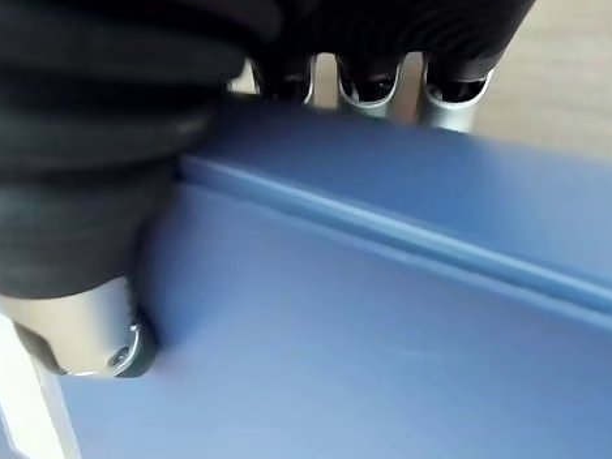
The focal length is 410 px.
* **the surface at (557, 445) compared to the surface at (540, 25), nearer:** the surface at (557, 445)
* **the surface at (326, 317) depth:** 6.9 cm
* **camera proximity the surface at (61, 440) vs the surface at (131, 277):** the surface at (131, 277)
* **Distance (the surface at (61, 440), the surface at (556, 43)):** 21.8 cm
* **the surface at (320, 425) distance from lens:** 7.9 cm
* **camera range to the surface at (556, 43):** 14.8 cm
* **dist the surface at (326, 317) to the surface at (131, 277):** 4.2 cm
